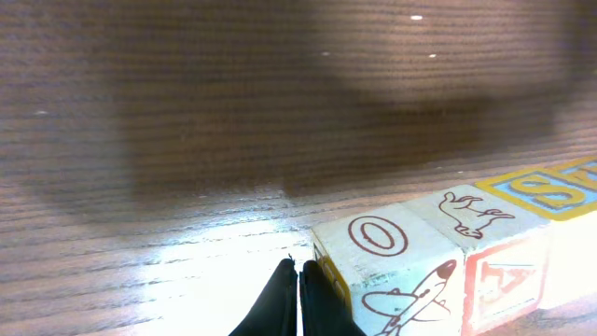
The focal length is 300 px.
How far into the scene is pixel (178, 23), counting from the camera in millimeters? A rough figure will do. Return JSON.
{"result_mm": 104}
At what distance from the camera does pixel (451, 263) appear in millimeters? A rough figure will do. Return JSON.
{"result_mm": 82}
How far is pixel (313, 307) from where the picture was taken in millimeters? A rough figure will do. Return JSON.
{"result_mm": 65}
Could you estimate how far pixel (272, 106) is from the camera in millimeters? A rough figure will do. Return JSON.
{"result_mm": 119}
